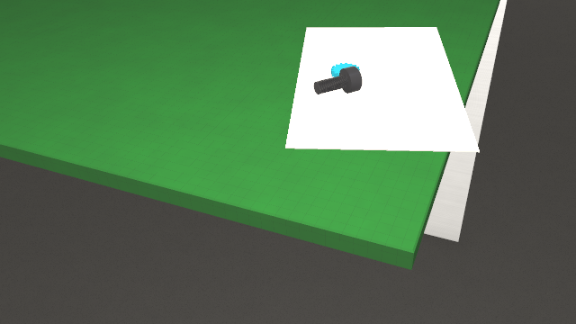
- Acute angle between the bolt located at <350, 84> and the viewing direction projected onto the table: 68°
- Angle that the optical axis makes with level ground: 36°
